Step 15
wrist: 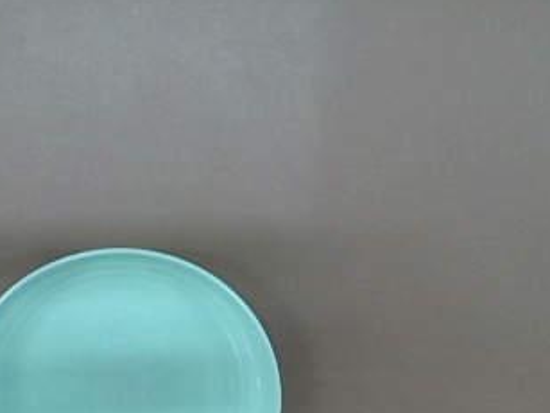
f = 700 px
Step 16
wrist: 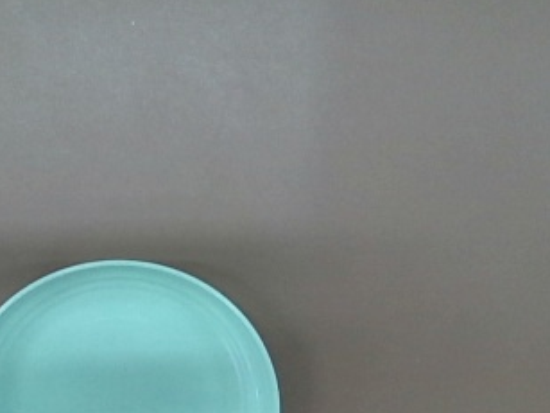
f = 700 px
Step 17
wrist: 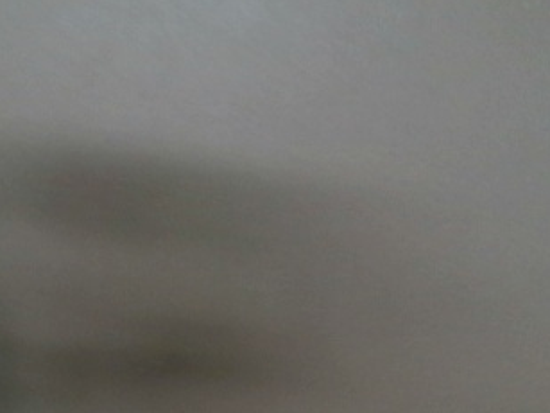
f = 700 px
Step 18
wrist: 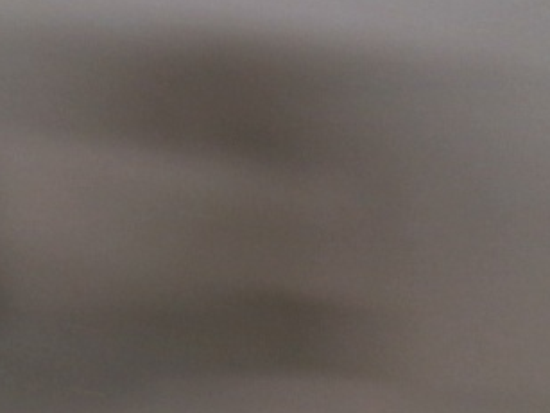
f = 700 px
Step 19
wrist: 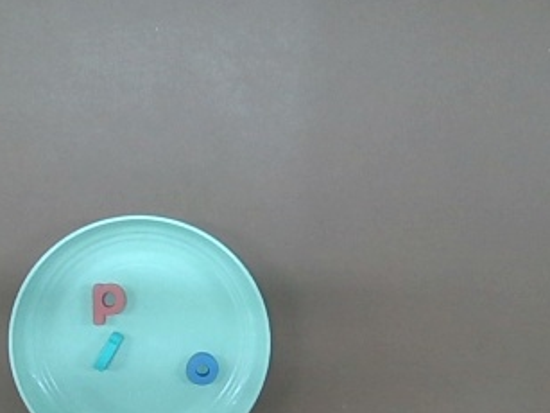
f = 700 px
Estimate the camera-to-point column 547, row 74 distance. 57 cm
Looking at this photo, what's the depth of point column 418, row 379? 57 cm
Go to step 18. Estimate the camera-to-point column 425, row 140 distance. 24 cm
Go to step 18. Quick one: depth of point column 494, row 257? 26 cm
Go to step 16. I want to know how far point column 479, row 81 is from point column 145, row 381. 28 cm
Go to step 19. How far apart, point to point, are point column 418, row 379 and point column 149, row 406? 22 cm
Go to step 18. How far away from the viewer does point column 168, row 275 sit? 25 cm
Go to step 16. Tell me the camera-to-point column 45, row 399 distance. 42 cm
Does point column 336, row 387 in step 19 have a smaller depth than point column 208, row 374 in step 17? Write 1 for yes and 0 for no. 0
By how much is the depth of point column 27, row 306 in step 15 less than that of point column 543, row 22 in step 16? 6 cm
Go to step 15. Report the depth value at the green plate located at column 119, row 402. 43 cm
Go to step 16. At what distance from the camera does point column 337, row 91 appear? 44 cm
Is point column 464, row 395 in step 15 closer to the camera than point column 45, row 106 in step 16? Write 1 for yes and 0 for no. 0
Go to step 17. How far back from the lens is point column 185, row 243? 33 cm
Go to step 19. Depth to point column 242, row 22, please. 53 cm
